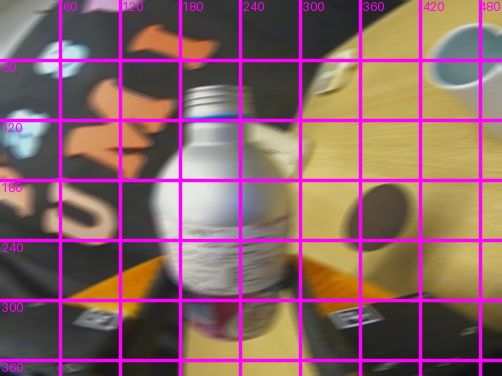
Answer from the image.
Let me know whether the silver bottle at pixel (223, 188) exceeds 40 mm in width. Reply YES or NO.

YES

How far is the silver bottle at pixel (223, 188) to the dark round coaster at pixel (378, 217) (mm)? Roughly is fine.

181

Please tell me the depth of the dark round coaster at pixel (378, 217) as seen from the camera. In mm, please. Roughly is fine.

207

